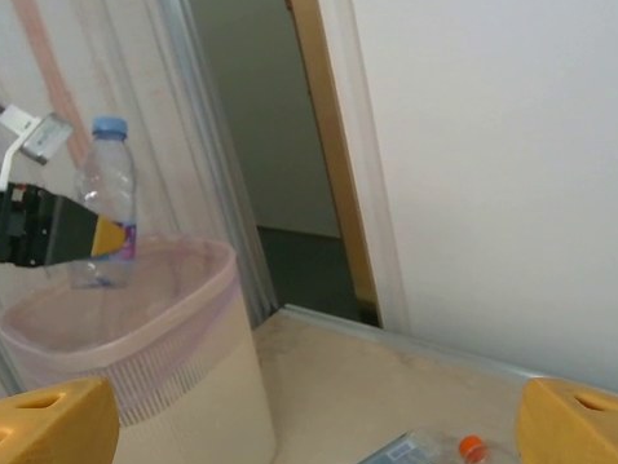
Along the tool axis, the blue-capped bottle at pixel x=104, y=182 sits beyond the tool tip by 34.7 centimetres.
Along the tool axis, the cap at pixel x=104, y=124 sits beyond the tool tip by 39.1 centimetres.
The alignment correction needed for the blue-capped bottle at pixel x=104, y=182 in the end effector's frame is 19.0 centimetres left and 10.2 centimetres down.
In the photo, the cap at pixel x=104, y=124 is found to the left of the gripper.
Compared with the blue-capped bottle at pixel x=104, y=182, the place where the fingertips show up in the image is lower.
